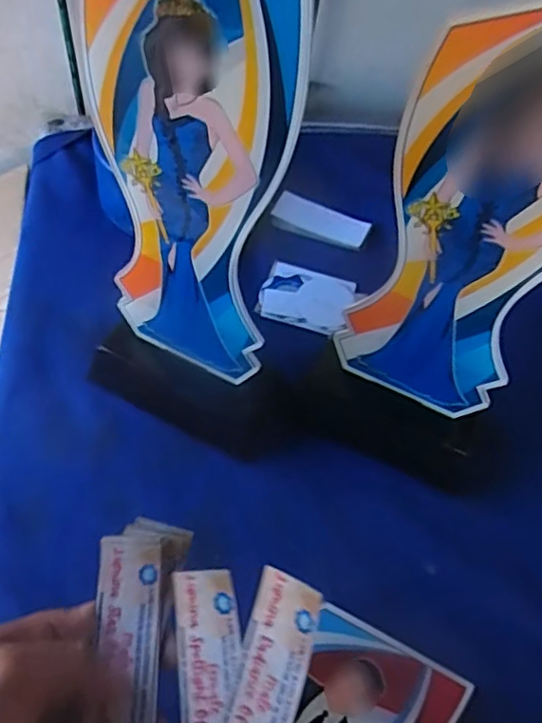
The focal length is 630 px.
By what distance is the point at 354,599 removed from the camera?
383 millimetres

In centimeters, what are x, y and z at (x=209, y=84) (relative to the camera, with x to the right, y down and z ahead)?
(-2.5, -11.1, 26.3)

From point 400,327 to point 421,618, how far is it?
180 mm

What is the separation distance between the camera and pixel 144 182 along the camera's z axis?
1.048ft

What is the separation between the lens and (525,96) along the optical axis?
25.9cm

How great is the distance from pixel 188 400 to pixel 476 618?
23.4cm

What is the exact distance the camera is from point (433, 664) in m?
0.366

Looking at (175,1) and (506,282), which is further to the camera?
(506,282)

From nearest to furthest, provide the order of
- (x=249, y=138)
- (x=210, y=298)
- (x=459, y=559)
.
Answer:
(x=249, y=138) → (x=210, y=298) → (x=459, y=559)

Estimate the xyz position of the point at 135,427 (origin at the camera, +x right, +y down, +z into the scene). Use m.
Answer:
(-0.095, 0.046, 0.433)

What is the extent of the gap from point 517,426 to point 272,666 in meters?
0.257

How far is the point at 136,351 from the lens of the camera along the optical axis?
442 millimetres

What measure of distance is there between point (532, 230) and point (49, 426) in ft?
1.041

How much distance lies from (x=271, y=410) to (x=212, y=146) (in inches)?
7.83

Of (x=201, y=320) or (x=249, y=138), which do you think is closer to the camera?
(x=249, y=138)

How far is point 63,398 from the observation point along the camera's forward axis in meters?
0.439

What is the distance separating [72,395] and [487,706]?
33.0 centimetres

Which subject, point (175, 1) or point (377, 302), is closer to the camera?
point (175, 1)

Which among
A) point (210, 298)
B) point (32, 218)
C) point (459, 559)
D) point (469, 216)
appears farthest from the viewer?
point (32, 218)

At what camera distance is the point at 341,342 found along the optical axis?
1.352 ft

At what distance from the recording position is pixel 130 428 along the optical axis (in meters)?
0.431

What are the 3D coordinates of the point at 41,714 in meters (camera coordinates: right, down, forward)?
(-0.097, 0.149, 0.247)

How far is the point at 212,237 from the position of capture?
12.88 inches
